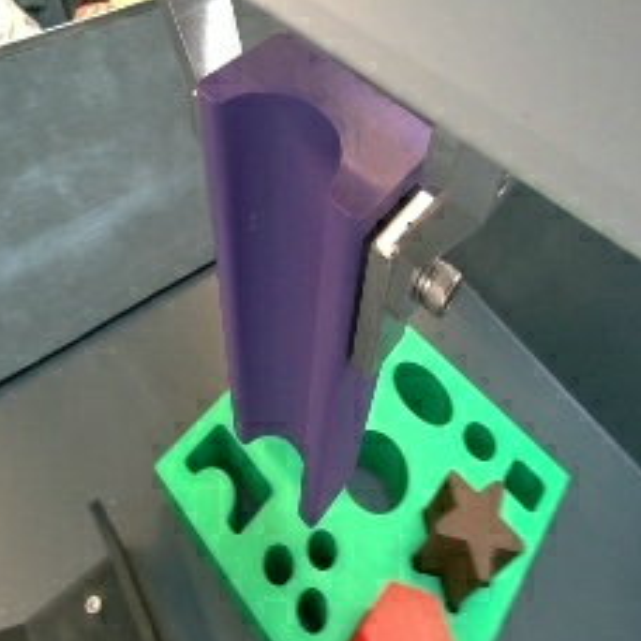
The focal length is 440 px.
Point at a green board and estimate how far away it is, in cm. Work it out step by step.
Pixel: (305, 591)
Edges: (247, 613), (524, 435)
Apparent size = √((524 - 247)² + (613 - 435)²) = 329 px
Physical size ≈ 24.3 cm
Distance from the camera = focal length × physical size / apparent size = 440 × 24.3 / 329 = 32.5 cm
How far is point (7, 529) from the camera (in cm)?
35.0
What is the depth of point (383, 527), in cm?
31.5
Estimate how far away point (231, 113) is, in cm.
12.8
